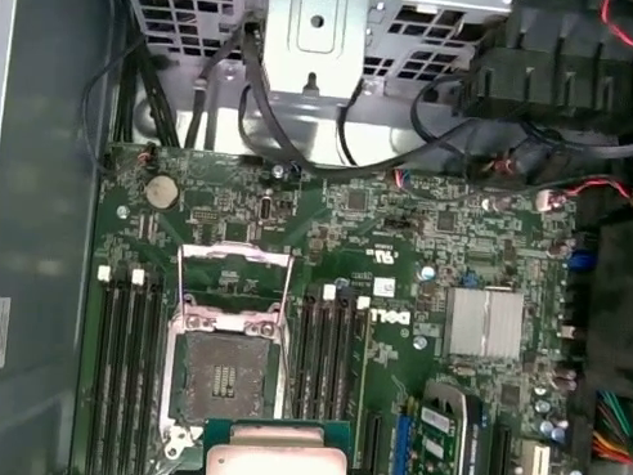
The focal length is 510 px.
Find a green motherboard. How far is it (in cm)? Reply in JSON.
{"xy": [367, 301], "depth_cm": 30.2}
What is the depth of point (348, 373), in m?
0.315
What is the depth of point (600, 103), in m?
0.252
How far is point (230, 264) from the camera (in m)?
0.322
